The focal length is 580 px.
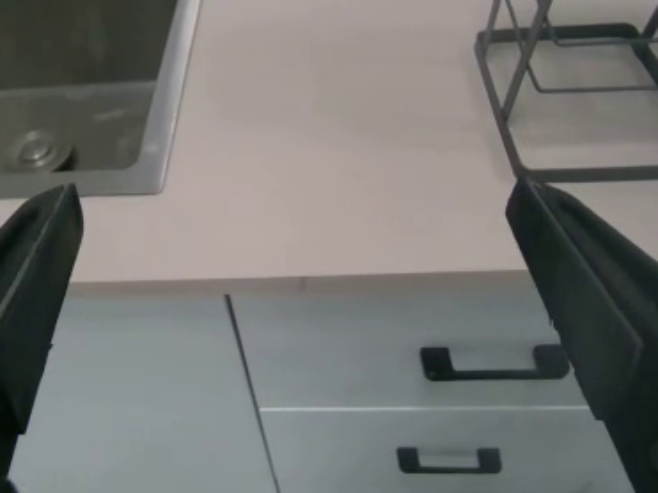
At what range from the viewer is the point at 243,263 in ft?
0.952

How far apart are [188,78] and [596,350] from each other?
0.338m

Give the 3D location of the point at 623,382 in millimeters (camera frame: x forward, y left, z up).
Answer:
(96, -45, -21)

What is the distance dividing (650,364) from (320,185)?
9.62 inches

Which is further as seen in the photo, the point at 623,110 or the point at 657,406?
the point at 623,110

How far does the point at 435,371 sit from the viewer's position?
42.7cm

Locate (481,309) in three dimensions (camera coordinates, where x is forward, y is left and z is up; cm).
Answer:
(36.1, -9.0, -3.8)

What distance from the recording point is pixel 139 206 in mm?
312

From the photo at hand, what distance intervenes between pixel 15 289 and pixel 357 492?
0.645 metres

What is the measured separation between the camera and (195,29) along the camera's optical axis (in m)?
0.417

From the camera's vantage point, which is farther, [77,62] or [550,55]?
[77,62]

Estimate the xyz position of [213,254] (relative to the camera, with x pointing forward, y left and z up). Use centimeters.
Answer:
(29.3, 6.1, -0.4)

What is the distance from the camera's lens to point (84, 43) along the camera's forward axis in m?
0.612

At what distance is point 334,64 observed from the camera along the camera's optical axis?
0.391m

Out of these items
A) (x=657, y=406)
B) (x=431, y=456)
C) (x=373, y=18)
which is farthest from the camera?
(x=431, y=456)

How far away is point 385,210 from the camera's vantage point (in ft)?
1.029

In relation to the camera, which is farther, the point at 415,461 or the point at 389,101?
the point at 415,461

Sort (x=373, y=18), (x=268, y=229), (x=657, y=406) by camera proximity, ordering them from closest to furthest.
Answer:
(x=657, y=406) → (x=268, y=229) → (x=373, y=18)

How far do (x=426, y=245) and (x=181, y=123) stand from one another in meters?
0.170

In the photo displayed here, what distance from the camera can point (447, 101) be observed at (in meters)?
0.369

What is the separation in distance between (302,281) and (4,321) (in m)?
0.210

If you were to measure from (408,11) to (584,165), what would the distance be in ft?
0.594

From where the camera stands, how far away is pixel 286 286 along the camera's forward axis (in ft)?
0.952
